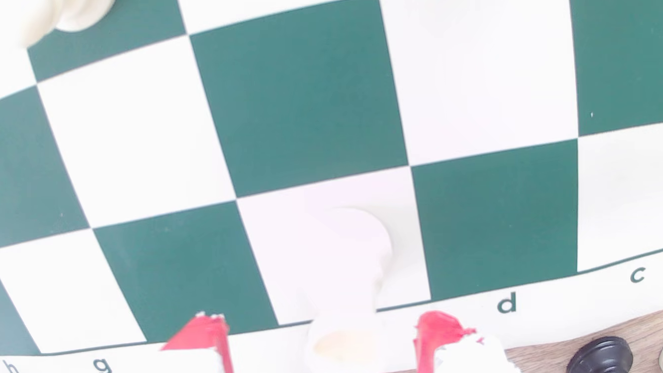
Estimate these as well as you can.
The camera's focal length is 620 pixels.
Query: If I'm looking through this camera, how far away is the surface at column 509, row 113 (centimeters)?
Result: approx. 11.9 centimeters
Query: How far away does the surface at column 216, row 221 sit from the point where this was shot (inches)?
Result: approx. 5.1 inches
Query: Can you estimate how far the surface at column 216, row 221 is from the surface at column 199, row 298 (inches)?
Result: approx. 0.9 inches
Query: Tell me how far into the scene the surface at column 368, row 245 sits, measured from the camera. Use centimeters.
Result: approx. 13.3 centimeters
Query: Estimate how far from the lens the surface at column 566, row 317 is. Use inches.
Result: approx. 5.7 inches
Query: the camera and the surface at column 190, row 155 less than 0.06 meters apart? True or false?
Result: false
